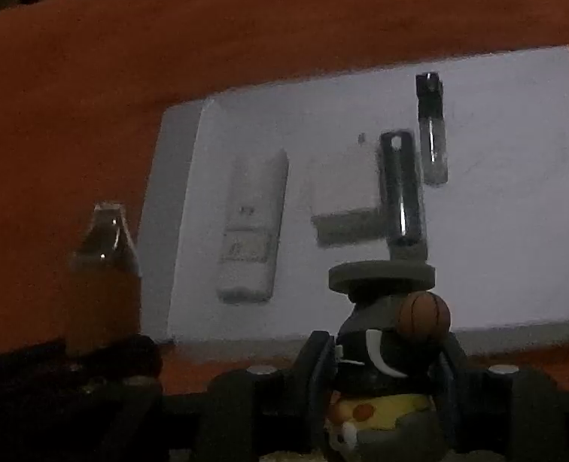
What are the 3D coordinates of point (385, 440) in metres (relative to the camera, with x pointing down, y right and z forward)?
(0.048, 0.022, 0.120)

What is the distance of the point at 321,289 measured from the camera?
1.396 feet

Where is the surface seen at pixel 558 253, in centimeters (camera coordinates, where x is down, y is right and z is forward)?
(1.7, 19.4, 36.6)

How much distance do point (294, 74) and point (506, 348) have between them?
31.4cm

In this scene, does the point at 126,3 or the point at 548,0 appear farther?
the point at 126,3

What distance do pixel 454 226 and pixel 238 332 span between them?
18.4 centimetres

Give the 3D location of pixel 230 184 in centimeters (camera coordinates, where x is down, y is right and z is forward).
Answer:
(-3.9, -4.6, 47.4)

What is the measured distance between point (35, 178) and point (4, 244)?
79mm

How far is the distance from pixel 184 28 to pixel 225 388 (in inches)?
22.11

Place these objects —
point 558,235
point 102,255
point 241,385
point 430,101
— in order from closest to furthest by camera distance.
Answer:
point 241,385, point 102,255, point 558,235, point 430,101

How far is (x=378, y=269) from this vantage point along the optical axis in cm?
14.3

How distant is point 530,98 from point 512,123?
0.029 metres

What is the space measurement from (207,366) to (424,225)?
8.03 inches

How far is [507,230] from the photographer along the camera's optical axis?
38.9 centimetres

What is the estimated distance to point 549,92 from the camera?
0.413 m

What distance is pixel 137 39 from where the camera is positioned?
605mm

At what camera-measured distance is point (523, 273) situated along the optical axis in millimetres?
371

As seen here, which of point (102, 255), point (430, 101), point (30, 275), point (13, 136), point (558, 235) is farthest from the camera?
point (13, 136)

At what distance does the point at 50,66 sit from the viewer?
0.641m

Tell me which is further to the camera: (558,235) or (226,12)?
(226,12)

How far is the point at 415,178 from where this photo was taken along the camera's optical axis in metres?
0.413

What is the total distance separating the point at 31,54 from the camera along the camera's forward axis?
66.3 cm
